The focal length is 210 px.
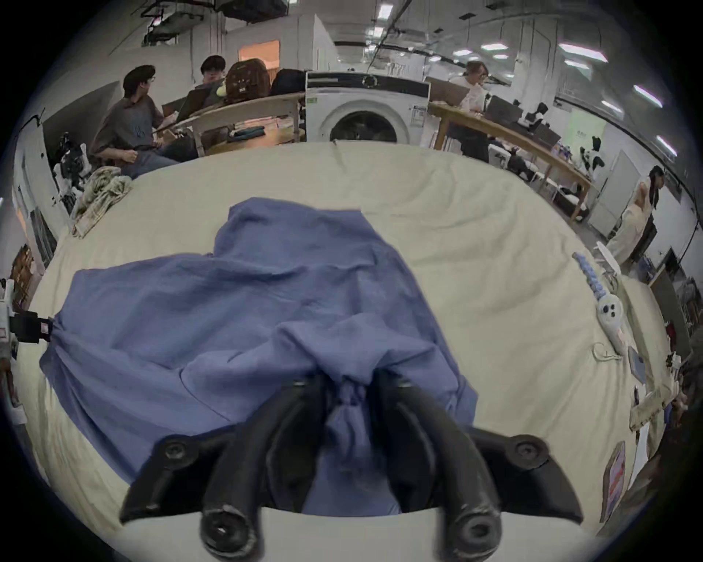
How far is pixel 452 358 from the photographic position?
5.68 inches

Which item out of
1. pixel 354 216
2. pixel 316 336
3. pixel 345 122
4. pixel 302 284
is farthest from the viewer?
pixel 345 122

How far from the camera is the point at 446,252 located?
0.790ft

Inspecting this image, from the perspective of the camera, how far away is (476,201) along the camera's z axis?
343mm

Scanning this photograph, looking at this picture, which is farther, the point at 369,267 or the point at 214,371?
the point at 369,267

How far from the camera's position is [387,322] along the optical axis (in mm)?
165

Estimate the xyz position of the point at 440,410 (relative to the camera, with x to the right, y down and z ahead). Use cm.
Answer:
(3.5, 5.1, 6.6)

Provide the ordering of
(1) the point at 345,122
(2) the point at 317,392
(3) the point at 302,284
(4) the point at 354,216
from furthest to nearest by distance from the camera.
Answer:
(1) the point at 345,122, (4) the point at 354,216, (3) the point at 302,284, (2) the point at 317,392

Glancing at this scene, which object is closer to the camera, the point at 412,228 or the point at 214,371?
the point at 214,371

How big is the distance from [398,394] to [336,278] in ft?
0.417

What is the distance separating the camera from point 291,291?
0.181 meters

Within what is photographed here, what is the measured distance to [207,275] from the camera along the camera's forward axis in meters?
0.171

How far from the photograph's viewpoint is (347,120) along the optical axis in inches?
32.02

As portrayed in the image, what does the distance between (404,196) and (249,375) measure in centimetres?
32.8

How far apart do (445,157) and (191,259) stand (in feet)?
2.268

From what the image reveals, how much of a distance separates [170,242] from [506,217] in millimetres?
590

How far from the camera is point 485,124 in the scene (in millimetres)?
701

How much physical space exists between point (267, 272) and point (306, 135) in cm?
100.7

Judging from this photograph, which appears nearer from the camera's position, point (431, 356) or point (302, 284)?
point (431, 356)

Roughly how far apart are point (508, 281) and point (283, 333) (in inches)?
10.34

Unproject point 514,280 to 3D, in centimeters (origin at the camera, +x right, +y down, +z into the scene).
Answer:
(21.5, -0.1, 22.0)

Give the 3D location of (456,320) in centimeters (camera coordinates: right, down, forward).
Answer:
(10.0, 3.8, 18.2)

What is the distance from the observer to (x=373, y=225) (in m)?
0.263
